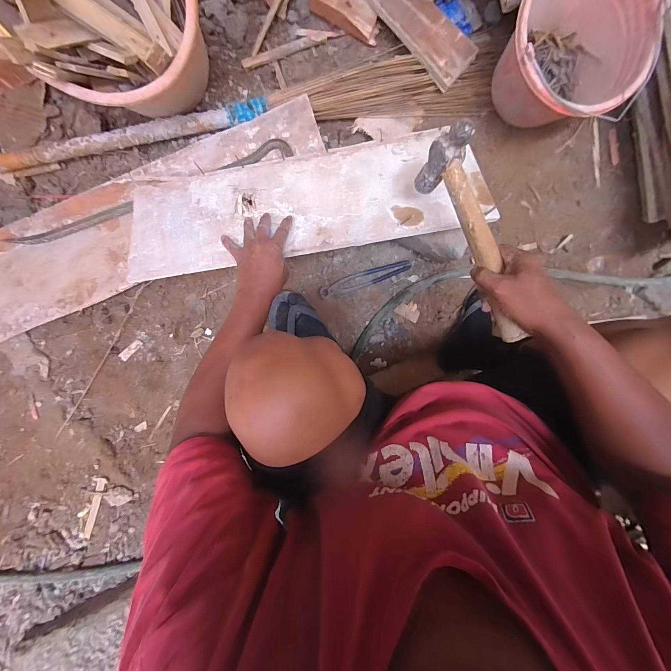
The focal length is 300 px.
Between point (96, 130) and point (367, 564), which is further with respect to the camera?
point (96, 130)

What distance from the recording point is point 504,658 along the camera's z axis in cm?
16.7

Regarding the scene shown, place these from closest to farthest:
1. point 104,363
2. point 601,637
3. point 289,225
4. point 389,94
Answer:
point 601,637 < point 289,225 < point 389,94 < point 104,363

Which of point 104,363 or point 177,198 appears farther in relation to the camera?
point 104,363

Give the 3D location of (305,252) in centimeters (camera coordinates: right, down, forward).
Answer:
(-5.0, -14.0, 51.1)

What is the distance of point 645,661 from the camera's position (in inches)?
6.13

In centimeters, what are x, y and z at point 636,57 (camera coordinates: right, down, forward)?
(53.9, -49.9, 54.3)

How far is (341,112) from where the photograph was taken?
65.5 cm

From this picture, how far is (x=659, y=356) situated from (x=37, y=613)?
4.690 ft

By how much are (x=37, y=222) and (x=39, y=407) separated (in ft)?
1.385

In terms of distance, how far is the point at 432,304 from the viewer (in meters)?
0.782

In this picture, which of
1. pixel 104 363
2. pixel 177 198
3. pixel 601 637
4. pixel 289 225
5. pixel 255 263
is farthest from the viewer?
pixel 104 363

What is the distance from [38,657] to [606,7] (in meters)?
1.824

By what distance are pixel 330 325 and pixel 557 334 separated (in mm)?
502

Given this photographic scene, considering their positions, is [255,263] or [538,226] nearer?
[255,263]

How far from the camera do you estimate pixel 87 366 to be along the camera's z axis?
714 millimetres

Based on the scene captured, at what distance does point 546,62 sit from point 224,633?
38.92 inches

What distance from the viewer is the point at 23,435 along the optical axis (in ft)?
2.405

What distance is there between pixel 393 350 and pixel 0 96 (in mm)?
996

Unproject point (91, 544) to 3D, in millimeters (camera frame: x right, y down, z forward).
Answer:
(-635, 546, 789)

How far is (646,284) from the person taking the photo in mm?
787

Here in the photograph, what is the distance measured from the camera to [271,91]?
2.163 ft

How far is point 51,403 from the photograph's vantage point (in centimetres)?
71.9
